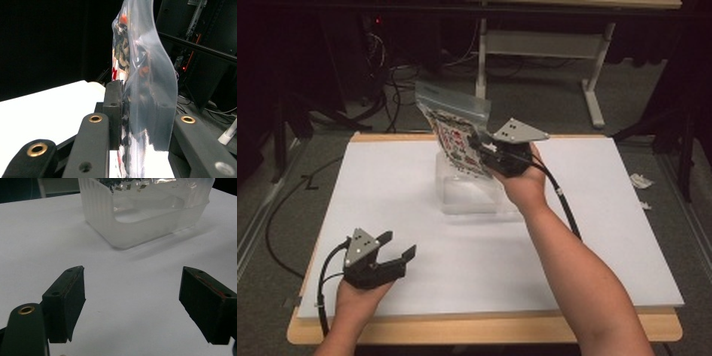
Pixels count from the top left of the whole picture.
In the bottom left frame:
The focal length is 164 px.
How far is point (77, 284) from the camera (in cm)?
8.7
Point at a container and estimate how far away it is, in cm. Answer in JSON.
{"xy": [145, 220], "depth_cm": 24.2}
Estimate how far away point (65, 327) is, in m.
0.071
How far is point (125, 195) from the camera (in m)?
0.356
